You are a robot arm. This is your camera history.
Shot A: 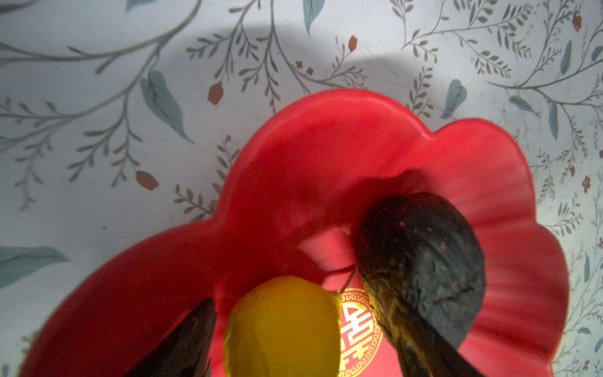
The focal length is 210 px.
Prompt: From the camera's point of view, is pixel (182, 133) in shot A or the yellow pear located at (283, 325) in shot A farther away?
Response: Pixel (182, 133) in shot A

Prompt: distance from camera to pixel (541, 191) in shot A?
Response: About 20 cm

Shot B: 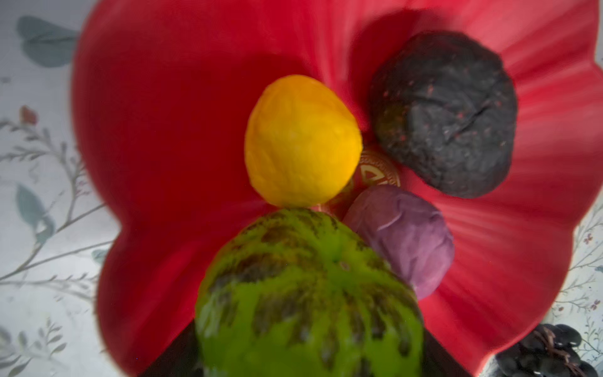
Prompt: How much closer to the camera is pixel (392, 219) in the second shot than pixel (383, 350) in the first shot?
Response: 4 cm

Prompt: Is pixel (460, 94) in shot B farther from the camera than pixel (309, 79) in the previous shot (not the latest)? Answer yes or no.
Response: No

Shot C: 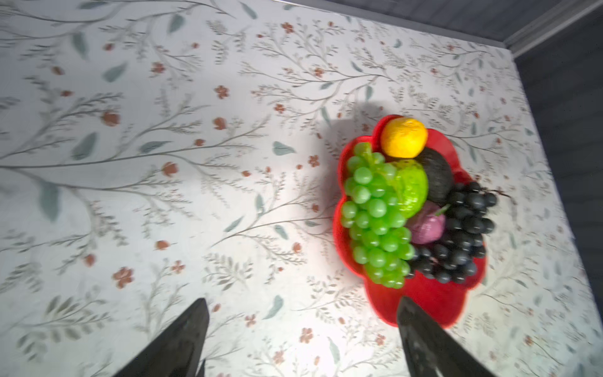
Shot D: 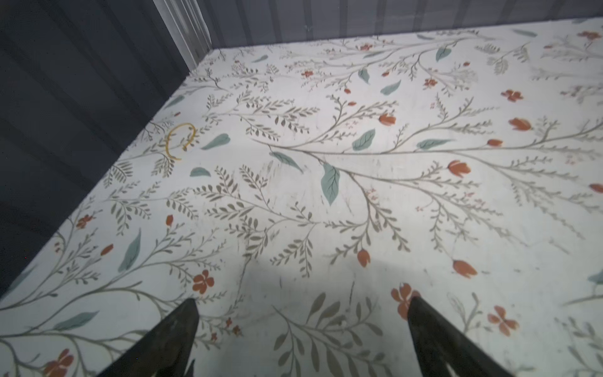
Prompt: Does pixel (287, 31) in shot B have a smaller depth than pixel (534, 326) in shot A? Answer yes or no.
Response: Yes

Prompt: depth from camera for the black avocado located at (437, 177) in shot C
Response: About 28 cm

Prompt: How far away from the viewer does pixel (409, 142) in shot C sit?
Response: About 26 cm

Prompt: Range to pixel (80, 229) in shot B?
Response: About 11 cm

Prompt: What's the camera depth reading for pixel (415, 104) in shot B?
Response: About 9 cm

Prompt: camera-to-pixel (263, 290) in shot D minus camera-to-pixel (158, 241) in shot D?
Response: About -3 cm

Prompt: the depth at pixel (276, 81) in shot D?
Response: About 27 cm

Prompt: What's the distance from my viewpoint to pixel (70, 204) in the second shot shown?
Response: About 11 cm

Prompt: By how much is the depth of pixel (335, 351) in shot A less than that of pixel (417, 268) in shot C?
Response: 19 cm

